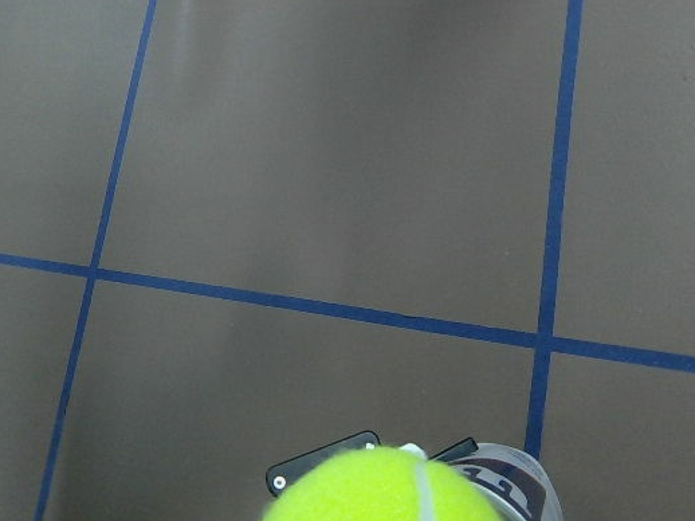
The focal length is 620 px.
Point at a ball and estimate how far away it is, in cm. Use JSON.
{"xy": [381, 502], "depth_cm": 13.8}
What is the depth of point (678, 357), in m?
0.382
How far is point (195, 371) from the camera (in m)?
0.514
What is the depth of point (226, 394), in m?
0.499
